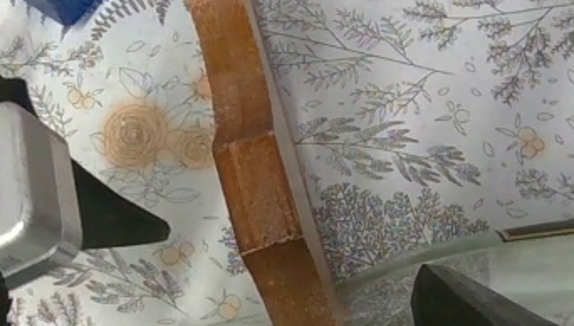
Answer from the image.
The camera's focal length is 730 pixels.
1. Estimate the distance from the camera to the surface at x=516, y=241.
0.364 m
2. Which one is more distant from the lens: the surface at x=383, y=88 or the surface at x=448, y=288?
The surface at x=383, y=88
3. distance camera the surface at x=403, y=10
0.446 m
4. Which has the lower depth value, the surface at x=339, y=220 or the surface at x=287, y=229?
The surface at x=287, y=229
5. 0.2 m: is the surface at x=432, y=162 farther than that from the camera?
Yes
6. how far apart the surface at x=516, y=241 and the surface at x=383, y=88
0.124 m
